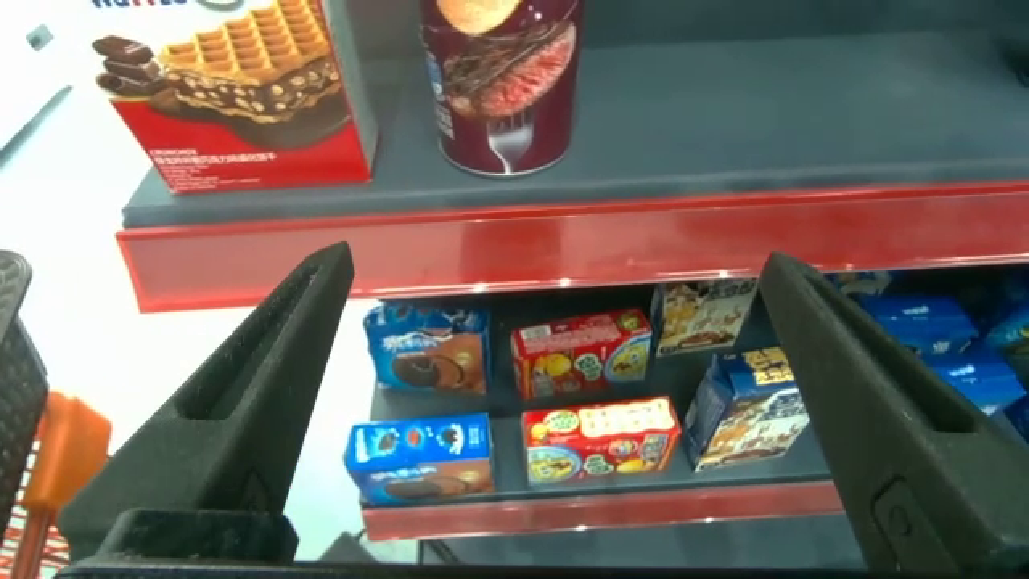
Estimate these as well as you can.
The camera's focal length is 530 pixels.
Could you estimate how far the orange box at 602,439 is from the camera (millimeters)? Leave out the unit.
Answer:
468
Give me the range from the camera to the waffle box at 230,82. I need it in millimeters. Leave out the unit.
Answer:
199
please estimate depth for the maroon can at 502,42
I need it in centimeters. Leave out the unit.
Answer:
19.6
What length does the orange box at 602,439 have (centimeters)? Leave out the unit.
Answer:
13.6
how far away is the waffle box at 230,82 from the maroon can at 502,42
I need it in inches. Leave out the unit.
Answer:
4.1
